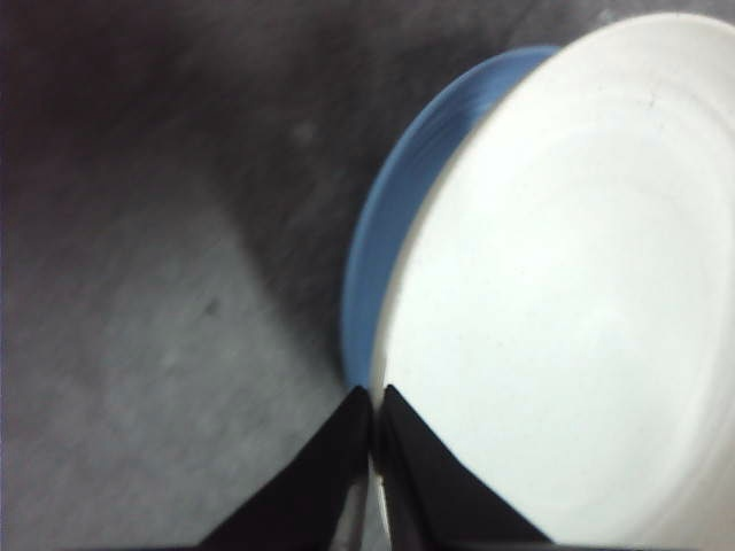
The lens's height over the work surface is 18.5 centimetres.
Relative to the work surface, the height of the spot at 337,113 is 0.0 centimetres.
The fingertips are 8.5 centimetres off the work surface.
